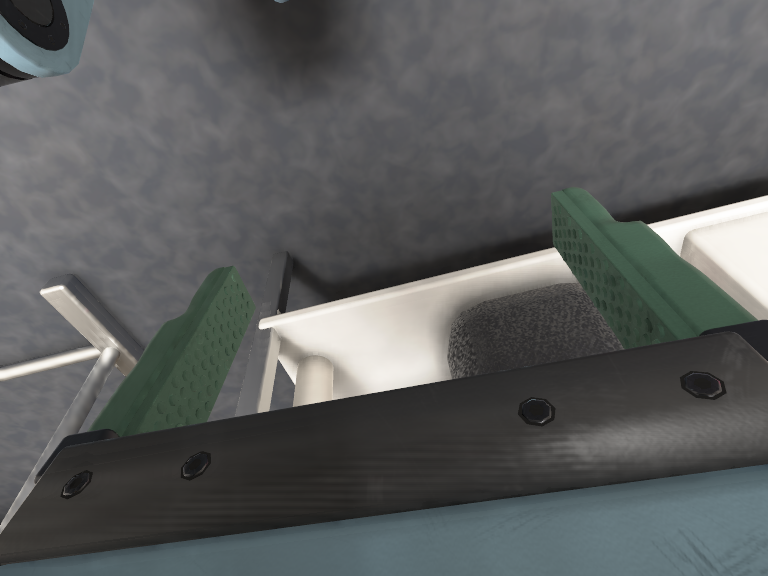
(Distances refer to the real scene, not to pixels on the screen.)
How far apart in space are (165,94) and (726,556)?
33.11 inches

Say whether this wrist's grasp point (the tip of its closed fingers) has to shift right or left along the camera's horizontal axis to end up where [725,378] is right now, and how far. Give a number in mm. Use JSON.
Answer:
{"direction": "right", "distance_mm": 41}

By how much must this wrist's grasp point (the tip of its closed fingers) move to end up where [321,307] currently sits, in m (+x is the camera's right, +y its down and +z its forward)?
(-0.108, 0.045, 0.570)

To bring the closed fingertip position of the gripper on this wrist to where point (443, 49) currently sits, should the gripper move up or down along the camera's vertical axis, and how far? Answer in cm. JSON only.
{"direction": "up", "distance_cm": 37.0}

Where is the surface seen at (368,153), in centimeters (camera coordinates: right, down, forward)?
(-2.8, -24.7, 78.7)

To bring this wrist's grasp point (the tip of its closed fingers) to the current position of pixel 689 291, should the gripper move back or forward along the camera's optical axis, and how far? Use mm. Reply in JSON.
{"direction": "back", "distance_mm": 66}

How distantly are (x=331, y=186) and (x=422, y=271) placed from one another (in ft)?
0.935

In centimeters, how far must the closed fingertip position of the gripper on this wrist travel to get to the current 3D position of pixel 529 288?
60.8

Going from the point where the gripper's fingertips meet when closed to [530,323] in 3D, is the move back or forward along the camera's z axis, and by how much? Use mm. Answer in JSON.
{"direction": "forward", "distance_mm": 461}

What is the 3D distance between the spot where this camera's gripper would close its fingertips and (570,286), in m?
0.583

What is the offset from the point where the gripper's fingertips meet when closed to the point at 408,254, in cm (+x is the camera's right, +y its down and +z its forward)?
(5.1, -6.1, 78.4)

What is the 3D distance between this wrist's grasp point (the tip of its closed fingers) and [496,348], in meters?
0.482

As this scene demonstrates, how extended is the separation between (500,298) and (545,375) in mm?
638

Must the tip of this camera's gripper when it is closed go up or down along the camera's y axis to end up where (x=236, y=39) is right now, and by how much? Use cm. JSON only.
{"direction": "up", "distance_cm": 37.0}

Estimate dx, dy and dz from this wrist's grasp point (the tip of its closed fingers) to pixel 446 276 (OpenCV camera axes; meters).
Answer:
(0.100, -0.007, 0.547)

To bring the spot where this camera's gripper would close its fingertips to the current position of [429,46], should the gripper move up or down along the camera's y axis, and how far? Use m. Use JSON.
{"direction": "up", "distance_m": 0.373}

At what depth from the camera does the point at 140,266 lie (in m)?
0.910

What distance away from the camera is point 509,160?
81.4 centimetres

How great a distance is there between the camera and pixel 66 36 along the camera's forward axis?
0.936ft

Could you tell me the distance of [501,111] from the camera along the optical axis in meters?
0.755
